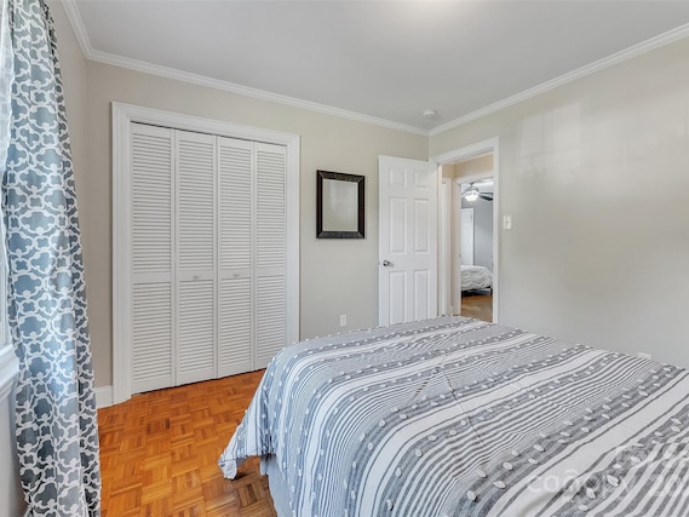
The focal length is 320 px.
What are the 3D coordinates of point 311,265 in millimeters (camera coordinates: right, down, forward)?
(-312, 70, 3142)

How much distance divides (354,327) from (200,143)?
221 cm

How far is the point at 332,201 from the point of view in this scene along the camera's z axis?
322 centimetres

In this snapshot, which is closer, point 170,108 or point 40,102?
point 40,102

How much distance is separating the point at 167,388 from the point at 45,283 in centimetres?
174

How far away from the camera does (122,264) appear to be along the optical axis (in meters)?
2.38

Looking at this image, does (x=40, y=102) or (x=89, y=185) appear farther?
(x=89, y=185)

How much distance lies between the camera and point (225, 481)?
5.17 ft

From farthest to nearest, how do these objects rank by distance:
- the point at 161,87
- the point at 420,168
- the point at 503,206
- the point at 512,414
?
the point at 420,168 > the point at 503,206 > the point at 161,87 > the point at 512,414

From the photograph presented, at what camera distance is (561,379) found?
3.65 feet

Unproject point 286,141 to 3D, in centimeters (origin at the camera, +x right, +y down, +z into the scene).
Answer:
(-53, -108, 298)

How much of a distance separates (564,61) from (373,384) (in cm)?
269

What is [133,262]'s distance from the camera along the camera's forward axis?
8.02ft

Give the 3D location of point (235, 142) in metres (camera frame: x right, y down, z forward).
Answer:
(-0.92, -0.99, 2.78)

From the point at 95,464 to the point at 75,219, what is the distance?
1026mm

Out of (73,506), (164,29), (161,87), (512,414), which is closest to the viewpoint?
(512,414)

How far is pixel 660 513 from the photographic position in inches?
21.9

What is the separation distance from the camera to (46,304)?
1172 mm

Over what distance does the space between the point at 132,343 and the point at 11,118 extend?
1.78m

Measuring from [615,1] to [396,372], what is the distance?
230 centimetres

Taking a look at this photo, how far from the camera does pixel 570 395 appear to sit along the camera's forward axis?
100 cm

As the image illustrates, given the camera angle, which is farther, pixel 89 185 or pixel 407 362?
pixel 89 185

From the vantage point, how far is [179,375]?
263 centimetres
